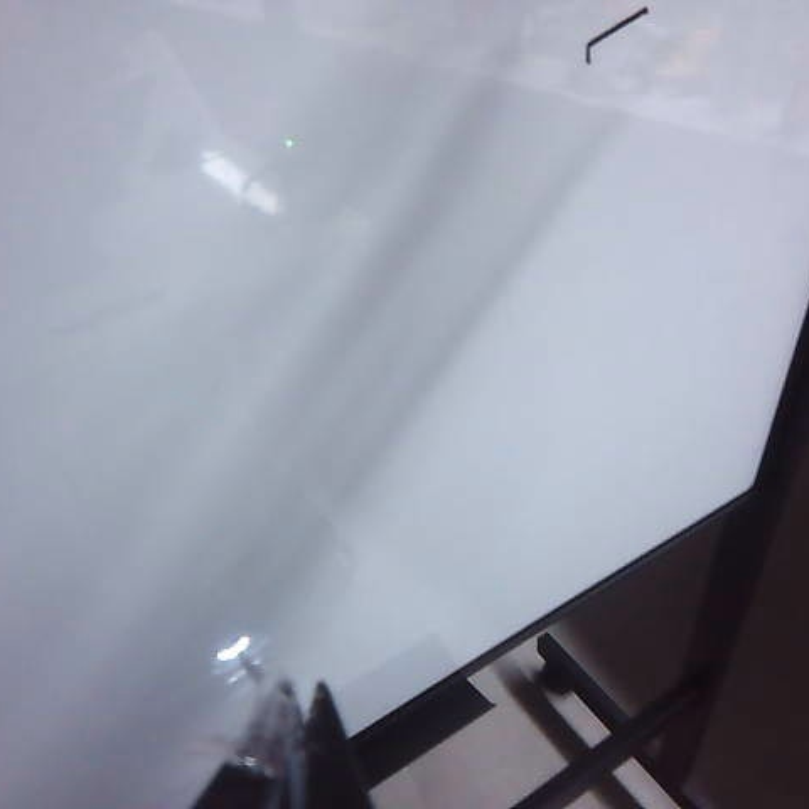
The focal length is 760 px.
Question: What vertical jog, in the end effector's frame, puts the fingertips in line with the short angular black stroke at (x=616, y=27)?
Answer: Up 6.1 cm

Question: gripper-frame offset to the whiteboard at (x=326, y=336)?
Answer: Left 1.5 cm / down 6.1 cm / forward 25.3 cm

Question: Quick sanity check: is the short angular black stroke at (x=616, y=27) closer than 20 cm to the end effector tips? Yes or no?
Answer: No

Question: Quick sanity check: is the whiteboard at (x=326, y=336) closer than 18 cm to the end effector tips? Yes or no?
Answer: No

